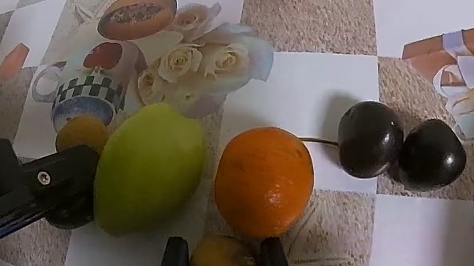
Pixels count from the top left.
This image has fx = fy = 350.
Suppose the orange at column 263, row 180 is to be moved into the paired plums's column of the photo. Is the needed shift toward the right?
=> Yes.
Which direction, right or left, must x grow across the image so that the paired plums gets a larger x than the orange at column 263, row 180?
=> Right.
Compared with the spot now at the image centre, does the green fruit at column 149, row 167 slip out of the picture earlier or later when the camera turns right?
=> Earlier.
